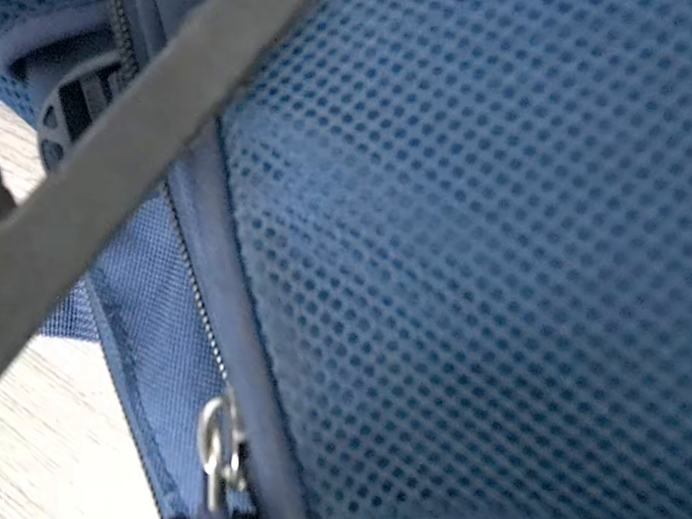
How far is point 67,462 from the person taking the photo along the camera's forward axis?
0.700ft

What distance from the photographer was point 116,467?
0.207m

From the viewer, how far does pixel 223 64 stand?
6.5 centimetres

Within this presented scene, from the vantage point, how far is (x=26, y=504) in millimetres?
222

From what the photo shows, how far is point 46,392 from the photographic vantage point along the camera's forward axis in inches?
8.30
